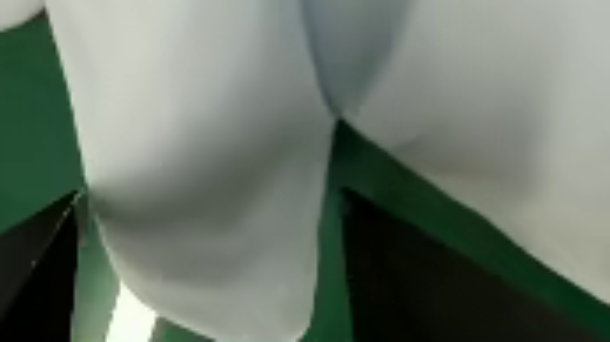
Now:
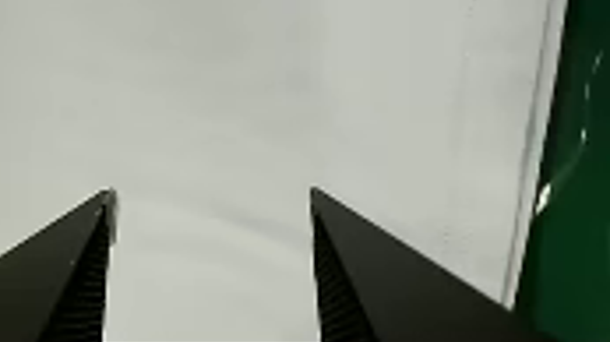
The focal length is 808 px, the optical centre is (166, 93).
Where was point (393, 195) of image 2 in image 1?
out of view
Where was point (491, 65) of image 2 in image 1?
out of view
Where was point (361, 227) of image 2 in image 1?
on the gripper
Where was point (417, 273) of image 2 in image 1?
on the gripper
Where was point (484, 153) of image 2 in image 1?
out of view
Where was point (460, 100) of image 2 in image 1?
out of view
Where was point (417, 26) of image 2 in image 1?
out of view
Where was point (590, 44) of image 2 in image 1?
out of view
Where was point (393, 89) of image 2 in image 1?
out of view
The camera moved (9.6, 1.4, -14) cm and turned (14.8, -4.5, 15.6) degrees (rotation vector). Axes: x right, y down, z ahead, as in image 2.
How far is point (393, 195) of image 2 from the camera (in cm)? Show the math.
In image 1: out of view, so can't triangulate
Estimated depth ≈ 28.4 cm
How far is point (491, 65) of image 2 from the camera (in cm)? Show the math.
In image 1: out of view, so can't triangulate
Estimated depth ≈ 25.4 cm
